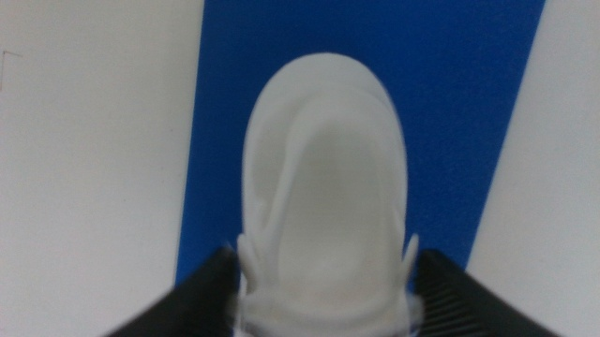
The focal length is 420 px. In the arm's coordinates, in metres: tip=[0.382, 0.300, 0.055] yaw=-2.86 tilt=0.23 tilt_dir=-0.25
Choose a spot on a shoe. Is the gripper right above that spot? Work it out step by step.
Shoe: at (323, 178)
Spot straight below the gripper: (331, 254)
Gap right in the picture ~ -0.004 m
Gap up in the picture ~ 0.022 m
Picture right, in the arm's axes = (cos(yaw), sin(yaw)) = (cos(-2.86), sin(-2.86)) = (-0.961, -0.278)
Picture up, in the arm's axes = (-sin(yaw), cos(yaw)) = (0.278, -0.961)
Move = gap right * picture right + gap up * picture up = -0.004 * (-0.961, -0.278) + 0.022 * (0.278, -0.961) = (0.010, -0.020) m
Goal = tip + move = (0.382, 0.300) + (0.010, -0.020) = (0.392, 0.280) m
Length of the move = sqrt(0.010**2 + (-0.020)**2) = 0.022 m
Lined up (within 0.02 m)? 0.022 >= 0.02, so no
